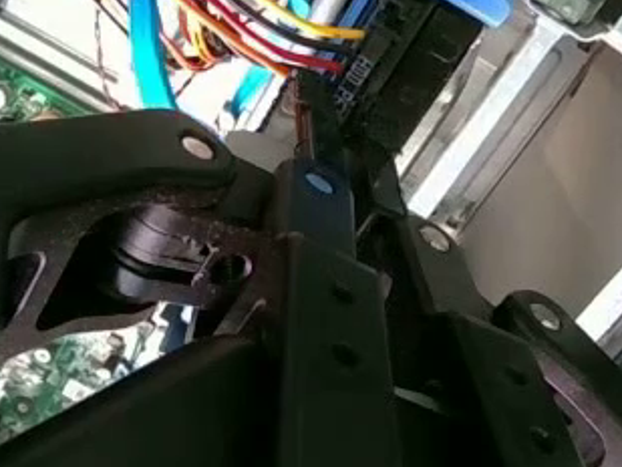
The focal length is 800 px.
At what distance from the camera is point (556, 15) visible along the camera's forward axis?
0.503 feet

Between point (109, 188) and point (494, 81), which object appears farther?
point (494, 81)

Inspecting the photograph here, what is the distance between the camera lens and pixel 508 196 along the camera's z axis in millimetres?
314

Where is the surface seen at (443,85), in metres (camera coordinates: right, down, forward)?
(0.027, -0.030, 0.163)

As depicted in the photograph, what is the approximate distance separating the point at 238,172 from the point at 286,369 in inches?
1.94

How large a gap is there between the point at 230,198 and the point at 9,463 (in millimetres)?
58

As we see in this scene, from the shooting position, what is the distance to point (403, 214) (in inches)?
5.25

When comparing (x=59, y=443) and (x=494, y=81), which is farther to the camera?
(x=494, y=81)

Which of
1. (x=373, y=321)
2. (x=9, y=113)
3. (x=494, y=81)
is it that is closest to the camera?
(x=373, y=321)

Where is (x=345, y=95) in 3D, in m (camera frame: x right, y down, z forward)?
(0.007, -0.029, 0.166)

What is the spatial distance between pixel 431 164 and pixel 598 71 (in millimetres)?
139

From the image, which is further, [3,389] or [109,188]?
[3,389]

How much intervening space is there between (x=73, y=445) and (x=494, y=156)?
28.1 centimetres

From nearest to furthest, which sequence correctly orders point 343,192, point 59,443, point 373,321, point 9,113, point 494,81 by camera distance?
point 59,443, point 373,321, point 343,192, point 494,81, point 9,113

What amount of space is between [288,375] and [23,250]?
0.109 feet

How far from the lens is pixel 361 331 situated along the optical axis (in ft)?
0.296

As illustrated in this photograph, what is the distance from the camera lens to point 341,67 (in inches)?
6.54

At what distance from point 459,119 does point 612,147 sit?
0.277 ft

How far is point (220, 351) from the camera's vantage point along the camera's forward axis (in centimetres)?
8.9

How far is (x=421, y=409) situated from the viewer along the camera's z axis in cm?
9.5

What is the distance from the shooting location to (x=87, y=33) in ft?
1.034

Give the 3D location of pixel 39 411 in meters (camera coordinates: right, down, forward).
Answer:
(-0.134, 0.088, 0.393)

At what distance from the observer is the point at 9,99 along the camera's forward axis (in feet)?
1.041
